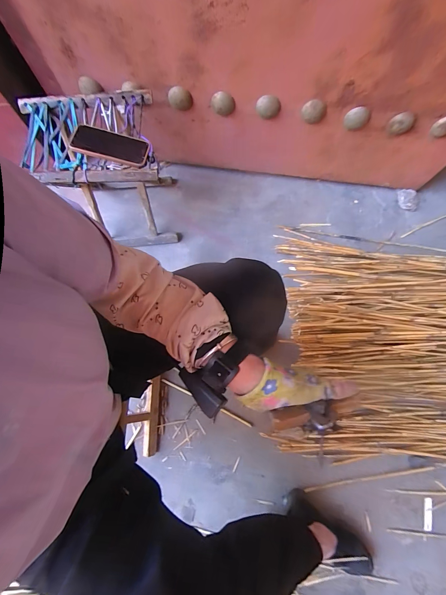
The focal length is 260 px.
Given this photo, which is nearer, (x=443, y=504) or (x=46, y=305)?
(x=46, y=305)

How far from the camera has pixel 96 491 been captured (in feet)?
1.275

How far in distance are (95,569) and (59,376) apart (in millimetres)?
305

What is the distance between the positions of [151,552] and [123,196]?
0.936 m

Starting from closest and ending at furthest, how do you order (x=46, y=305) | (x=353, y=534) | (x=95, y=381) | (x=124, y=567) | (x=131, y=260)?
(x=46, y=305), (x=95, y=381), (x=131, y=260), (x=124, y=567), (x=353, y=534)

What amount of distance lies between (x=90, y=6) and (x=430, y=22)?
675mm

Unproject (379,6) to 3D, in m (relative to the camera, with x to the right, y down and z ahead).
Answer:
(0.295, -0.549, 0.501)

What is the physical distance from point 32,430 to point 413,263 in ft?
3.192

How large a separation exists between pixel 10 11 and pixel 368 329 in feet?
3.633

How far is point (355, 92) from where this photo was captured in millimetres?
641

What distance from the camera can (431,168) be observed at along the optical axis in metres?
0.826

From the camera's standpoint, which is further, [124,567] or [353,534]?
[353,534]

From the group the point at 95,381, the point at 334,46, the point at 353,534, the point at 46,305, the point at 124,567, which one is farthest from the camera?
the point at 353,534

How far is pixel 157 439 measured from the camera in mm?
733

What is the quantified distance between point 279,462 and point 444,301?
65.6 cm

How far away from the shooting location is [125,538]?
367 millimetres

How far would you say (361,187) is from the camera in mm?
957

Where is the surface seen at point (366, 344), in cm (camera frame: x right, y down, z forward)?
(38.1, 12.4, 70.3)

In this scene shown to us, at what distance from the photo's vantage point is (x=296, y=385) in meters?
0.302

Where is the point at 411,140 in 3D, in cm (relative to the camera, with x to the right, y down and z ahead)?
(52.8, -43.9, 74.2)

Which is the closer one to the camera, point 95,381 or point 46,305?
point 46,305

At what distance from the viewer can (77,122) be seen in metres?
0.636

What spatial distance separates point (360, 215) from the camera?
0.939 m
